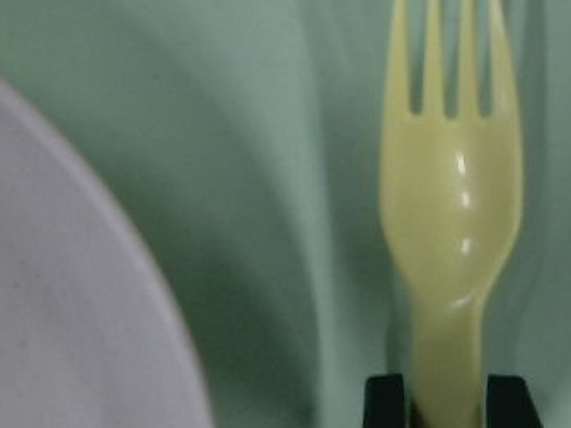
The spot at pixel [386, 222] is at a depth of 0.147 m.
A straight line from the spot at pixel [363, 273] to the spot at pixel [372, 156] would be 0.024 m long.
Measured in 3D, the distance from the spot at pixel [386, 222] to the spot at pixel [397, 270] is 0.013 m.
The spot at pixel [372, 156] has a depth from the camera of 0.150 m.
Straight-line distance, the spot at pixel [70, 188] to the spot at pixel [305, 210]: 0.043 m.
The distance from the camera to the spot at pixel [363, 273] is 0.157 m.
